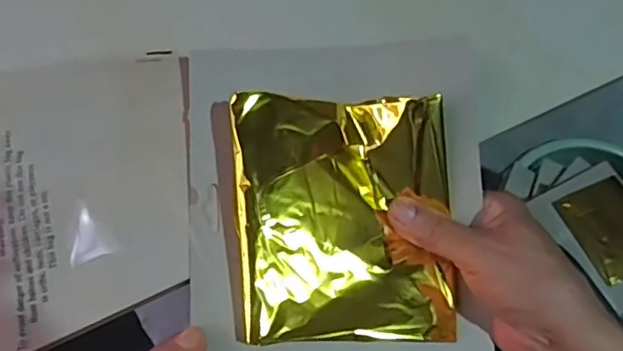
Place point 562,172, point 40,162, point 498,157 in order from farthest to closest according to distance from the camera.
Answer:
point 498,157 → point 562,172 → point 40,162

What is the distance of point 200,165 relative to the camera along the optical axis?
0.328 metres

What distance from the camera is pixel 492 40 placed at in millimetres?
388

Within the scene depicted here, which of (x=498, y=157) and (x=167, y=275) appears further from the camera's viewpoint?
(x=498, y=157)

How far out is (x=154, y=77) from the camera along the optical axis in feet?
1.125

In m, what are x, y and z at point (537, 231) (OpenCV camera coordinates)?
(0.118, 0.029, 0.314)

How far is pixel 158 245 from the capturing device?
308mm

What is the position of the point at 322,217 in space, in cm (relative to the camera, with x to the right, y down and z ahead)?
(0.6, 2.3, 31.7)

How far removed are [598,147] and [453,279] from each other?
76.5 cm

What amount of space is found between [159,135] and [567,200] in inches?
29.31

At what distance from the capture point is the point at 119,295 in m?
0.298

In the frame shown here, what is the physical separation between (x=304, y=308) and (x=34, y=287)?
0.139 metres

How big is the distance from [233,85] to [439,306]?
171 millimetres

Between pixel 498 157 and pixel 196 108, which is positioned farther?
pixel 498 157

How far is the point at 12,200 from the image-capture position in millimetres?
295

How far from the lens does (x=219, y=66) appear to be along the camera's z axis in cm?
34.4

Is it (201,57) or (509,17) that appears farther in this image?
(509,17)

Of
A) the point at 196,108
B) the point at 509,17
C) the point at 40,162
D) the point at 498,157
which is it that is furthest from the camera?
the point at 498,157

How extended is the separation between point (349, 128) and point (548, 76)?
0.458 ft

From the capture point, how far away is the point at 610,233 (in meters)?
0.885

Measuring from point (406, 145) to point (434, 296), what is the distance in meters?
0.086

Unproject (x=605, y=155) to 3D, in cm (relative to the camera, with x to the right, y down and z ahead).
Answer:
(47.1, -3.2, 97.1)

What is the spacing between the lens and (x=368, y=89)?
346mm
